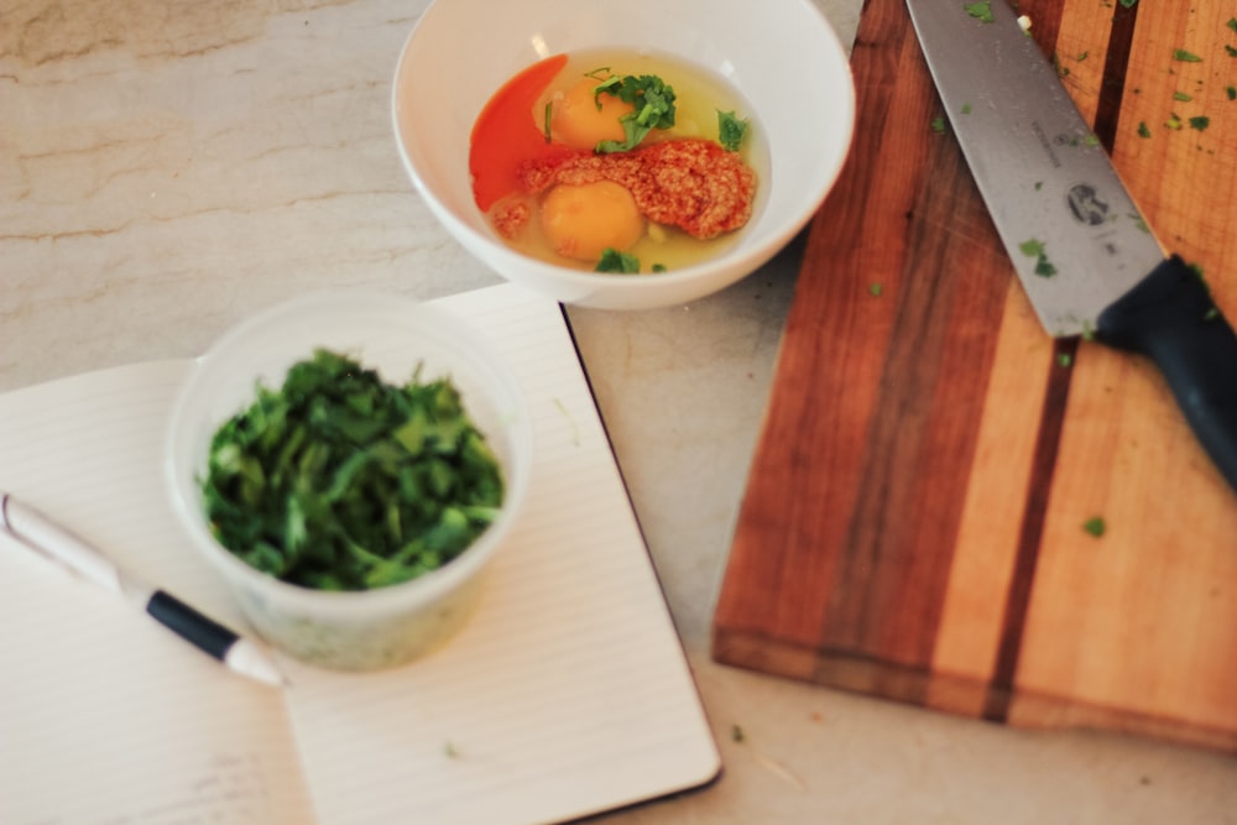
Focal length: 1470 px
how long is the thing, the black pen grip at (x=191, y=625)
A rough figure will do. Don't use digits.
three centimetres
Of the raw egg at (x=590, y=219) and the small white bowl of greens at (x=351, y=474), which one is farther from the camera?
the raw egg
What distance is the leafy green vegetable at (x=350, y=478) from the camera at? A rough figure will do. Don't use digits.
forty-seven centimetres
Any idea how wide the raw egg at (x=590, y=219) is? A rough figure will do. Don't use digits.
four centimetres
